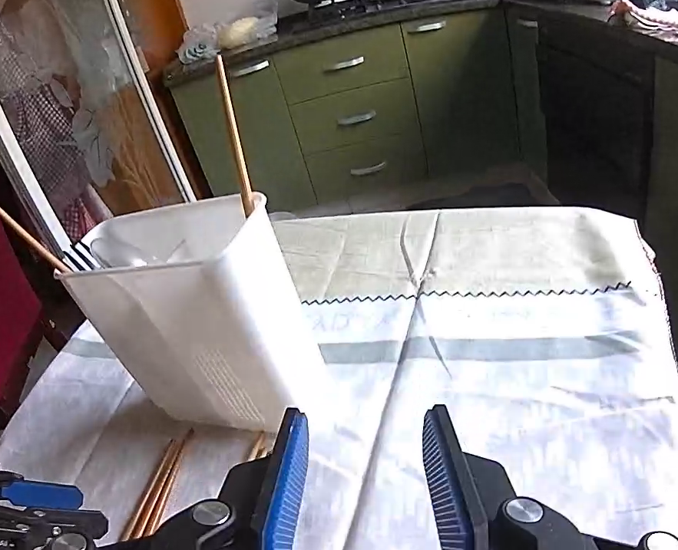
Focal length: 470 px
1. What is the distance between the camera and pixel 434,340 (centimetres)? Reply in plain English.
Relative to the camera, pixel 434,340 sits at a depth of 34.9 centimetres.
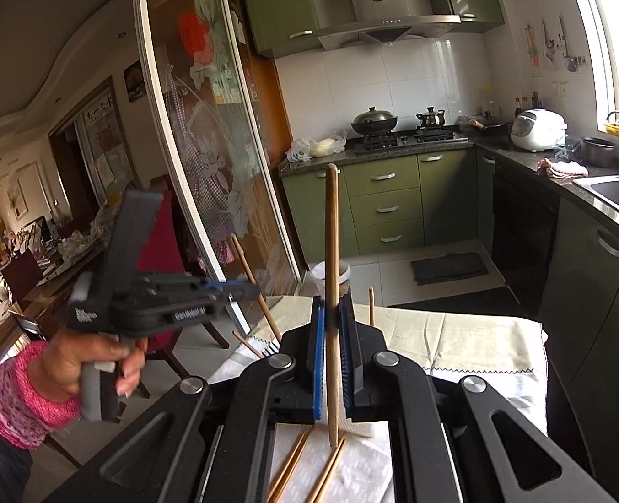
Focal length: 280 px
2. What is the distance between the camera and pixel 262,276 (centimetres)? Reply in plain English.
Relative to the camera, pixel 262,276 sits at a depth of 141.0 centimetres.
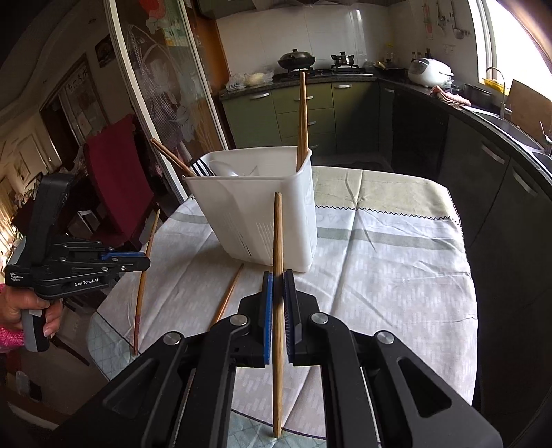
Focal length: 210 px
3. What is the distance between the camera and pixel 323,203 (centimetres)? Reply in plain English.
Relative to the camera, pixel 323,203 sits at a depth of 38.1 centimetres.
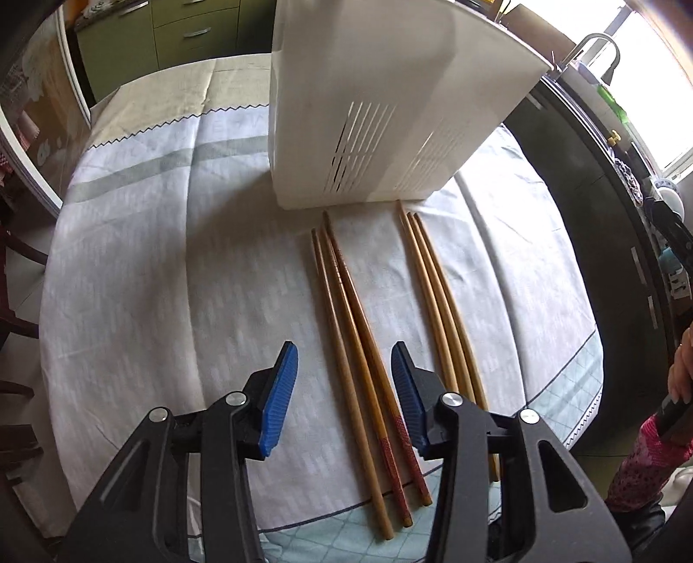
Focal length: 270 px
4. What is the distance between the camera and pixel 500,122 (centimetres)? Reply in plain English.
Relative to the camera, pixel 500,122 sits at a depth of 12.2 centimetres.
